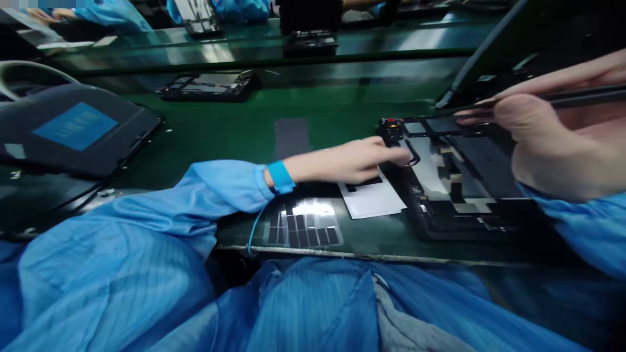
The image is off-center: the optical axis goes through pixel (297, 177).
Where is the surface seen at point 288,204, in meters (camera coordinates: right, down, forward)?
(-0.013, 0.054, 0.227)

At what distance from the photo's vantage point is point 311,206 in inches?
8.75

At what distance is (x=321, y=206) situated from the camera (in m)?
0.221

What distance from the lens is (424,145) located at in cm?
24.1

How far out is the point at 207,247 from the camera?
0.184 meters

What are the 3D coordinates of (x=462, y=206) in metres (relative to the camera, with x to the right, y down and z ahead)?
(0.199, 0.047, 0.181)

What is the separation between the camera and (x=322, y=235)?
199 mm

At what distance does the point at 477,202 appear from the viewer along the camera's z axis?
7.21 inches

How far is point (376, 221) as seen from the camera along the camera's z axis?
0.667 feet

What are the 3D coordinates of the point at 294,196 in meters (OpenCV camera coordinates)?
(-0.004, 0.040, 0.231)

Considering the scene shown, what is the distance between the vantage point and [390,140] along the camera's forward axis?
0.806 ft

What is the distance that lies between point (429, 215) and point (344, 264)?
0.425ft

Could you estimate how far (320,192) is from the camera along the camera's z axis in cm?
23.0
